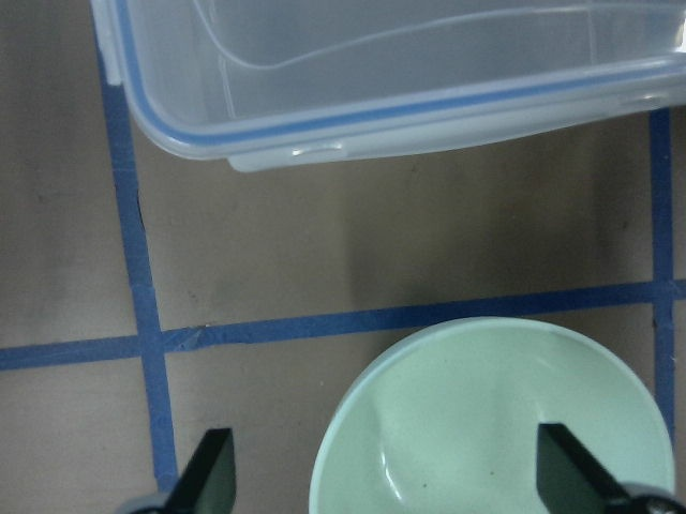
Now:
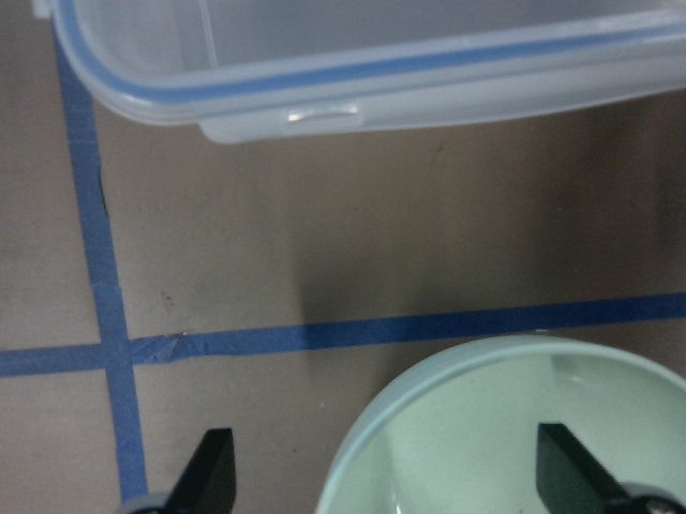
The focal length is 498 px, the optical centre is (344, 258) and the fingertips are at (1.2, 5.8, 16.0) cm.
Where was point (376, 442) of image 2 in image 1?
[365, 411]
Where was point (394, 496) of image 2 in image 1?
[384, 460]
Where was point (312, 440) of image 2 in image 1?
[313, 414]
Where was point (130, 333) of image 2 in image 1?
[162, 326]
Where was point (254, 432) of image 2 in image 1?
[265, 408]
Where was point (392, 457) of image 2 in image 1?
[380, 425]
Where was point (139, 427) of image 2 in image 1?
[169, 406]
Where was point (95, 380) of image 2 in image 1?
[133, 366]
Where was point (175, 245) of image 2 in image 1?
[199, 253]
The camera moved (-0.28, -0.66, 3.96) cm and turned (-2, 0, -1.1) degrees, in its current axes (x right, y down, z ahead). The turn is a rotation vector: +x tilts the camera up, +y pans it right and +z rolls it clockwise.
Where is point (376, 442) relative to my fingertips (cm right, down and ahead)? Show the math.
Match in image 1: (365, 411)
Lens distortion: small
Corrected for the turn = (365, 411) rotated by (2, 0, 1.1) degrees = (362, 393)
Parallax in y = 393 - 442 = -49 px
Pixels from centre = 393 - 258 = 135 px
Depth = (focal length · move down - pixels from centre · move ahead) / parallax = (498 · (-0.66) - 135 · 3.96) / (-49) = (-328.68 - 534.6) / (-49) = -863.28 / (-49) = 17.6 cm
Right of the camera = (x - centre x) · depth / focal length = (376 - 344) · 17.6 / 498 = 1.1 cm
Down from the camera = (y - centre y) · depth / focal length = (442 - 258) · 17.6 / 498 = 6.5 cm
From the fingertips = (right, down, depth) - fingertips = (1.1, 6.5, 17.6) - (1.2, 5.8, 16.0) = (-0.1, 0.7, 1.6) cm
Between the fingers? maybe
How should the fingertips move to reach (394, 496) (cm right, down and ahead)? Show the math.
Match in image 1: (384, 460)
Lens distortion: small
Corrected for the turn = (384, 460) rotated by (2, 0, 1.1) degrees = (380, 441)
Parallax in y = 441 - 496 = -55 px
Pixels from centre = 441 - 258 = 183 px
Depth = (focal length · move down - pixels from centre · move ahead) / parallax = (498 · (-0.66) - 183 · 3.96) / (-55) = (-328.68 - 724.68) / (-55) = -1053.36 / (-55) = 19.2 cm
Right of the camera = (x - centre x) · depth / focal length = (394 - 344) · 19.2 / 498 = 1.9 cm
Down from the camera = (y - centre y) · depth / focal length = (496 - 258) · 19.2 / 498 = 9.2 cm
From the fingertips = (right, down, depth) - fingertips = (1.9, 9.2, 19.2) - (1.2, 5.8, 16.0) = (0.7, 3.4, 3.2) cm
Between the fingers? no
